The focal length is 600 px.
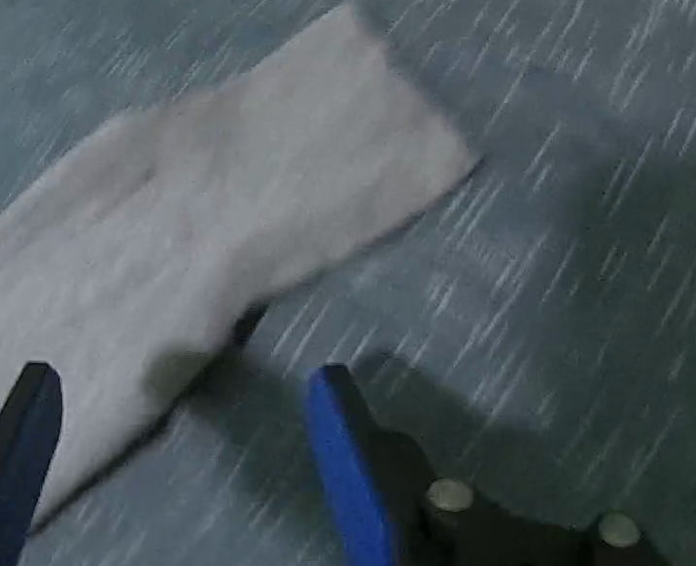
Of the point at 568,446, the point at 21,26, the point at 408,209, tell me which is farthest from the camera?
the point at 21,26

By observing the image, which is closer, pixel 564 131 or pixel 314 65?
pixel 564 131

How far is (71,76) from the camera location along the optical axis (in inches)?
8.82

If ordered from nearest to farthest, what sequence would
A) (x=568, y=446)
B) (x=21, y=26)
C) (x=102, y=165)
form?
(x=568, y=446) < (x=102, y=165) < (x=21, y=26)

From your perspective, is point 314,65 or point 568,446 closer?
point 568,446

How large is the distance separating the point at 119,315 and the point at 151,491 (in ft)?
0.167

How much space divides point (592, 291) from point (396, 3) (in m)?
0.102

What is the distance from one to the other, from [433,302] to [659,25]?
0.097 m

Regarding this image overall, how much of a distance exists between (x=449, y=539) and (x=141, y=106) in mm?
177

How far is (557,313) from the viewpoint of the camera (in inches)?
5.08

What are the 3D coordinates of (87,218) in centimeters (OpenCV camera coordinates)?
(-8.2, -2.0, 17.6)

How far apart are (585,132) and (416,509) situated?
3.92 inches

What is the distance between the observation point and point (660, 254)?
0.124 meters

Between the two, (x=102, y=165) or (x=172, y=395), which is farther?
(x=102, y=165)

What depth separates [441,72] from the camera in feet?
0.508

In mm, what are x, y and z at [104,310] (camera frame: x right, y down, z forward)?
(-70, 9, 163)

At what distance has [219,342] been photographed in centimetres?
15.2

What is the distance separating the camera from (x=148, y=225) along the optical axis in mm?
166

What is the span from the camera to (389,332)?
14.2cm

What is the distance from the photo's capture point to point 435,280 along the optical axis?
14.2cm

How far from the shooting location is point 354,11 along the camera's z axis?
169 millimetres

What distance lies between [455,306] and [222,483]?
0.072 metres

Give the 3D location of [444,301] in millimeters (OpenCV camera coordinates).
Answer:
(23, 5, 140)
